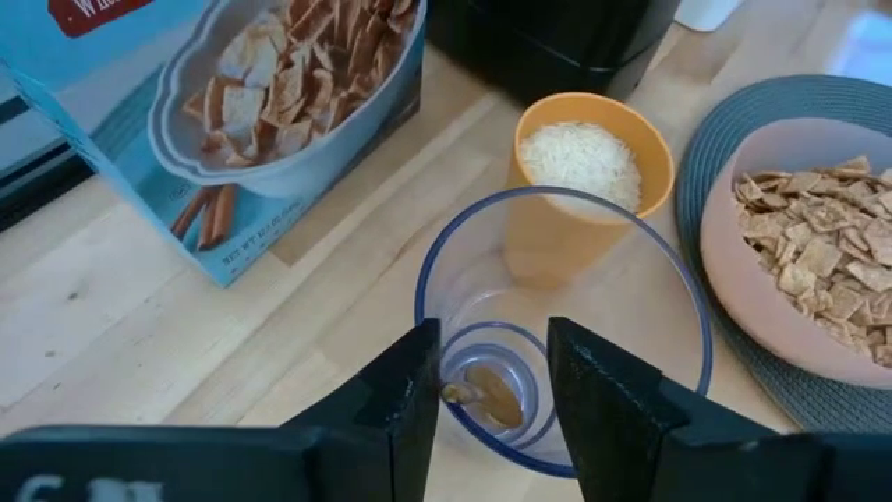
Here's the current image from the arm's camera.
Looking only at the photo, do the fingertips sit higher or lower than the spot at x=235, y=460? higher
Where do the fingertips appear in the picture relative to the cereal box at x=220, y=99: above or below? below
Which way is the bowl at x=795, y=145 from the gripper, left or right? right
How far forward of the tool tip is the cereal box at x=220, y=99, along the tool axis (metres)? 0.093 m
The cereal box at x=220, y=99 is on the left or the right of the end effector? left
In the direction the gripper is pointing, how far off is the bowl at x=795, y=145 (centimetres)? 20.6 cm
